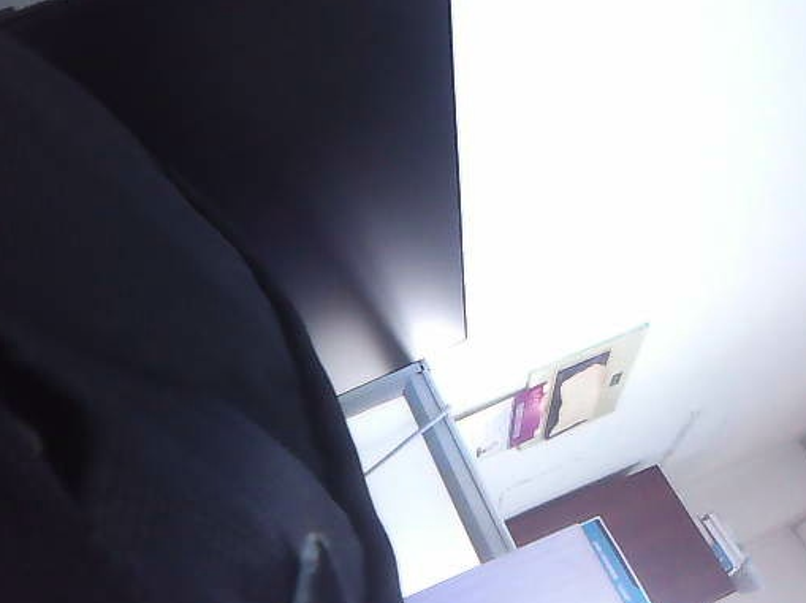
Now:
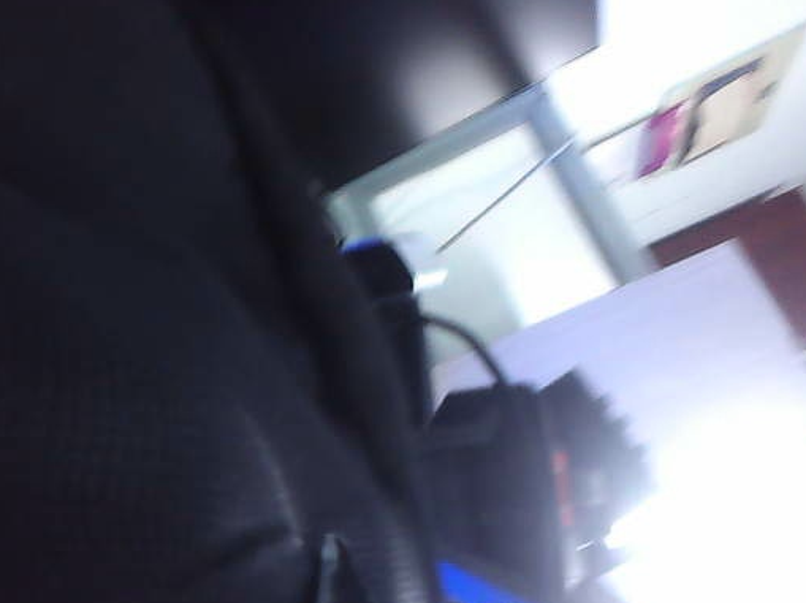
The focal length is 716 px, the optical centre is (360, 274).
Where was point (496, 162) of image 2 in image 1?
[377, 428]
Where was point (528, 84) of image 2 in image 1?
[406, 363]
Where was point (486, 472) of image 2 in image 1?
out of view
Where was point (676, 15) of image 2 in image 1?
[534, 312]
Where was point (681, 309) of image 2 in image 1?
[538, 589]
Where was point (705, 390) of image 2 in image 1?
out of view
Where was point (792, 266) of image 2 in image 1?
[656, 543]
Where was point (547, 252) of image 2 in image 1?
[420, 520]
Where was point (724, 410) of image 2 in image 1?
out of view
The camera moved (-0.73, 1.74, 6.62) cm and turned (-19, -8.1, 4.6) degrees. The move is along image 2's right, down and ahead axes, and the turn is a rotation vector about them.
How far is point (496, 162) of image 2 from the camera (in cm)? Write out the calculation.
Same point in image 1: (377, 428)
Lens distortion: small
With the camera's turn undone = (377, 428) rotated by (19, 8.1, -4.6) degrees = (482, 182)
Shift in y = 182 - 162 = 20 px
Pixels from centre = 182 - 274 = -92 px
Depth = (focal length * move down - pixels from centre * move ahead) / shift = (716 * 1.74 - (-92) * 6.62) / 20 = (1245.84 - (-609.04)) / 20 = 1854.88 / 20 = 92.7 cm
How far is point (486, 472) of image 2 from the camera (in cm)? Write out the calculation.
Same point in image 1: out of view, so can't triangulate
Depth ≈ 20.7 cm
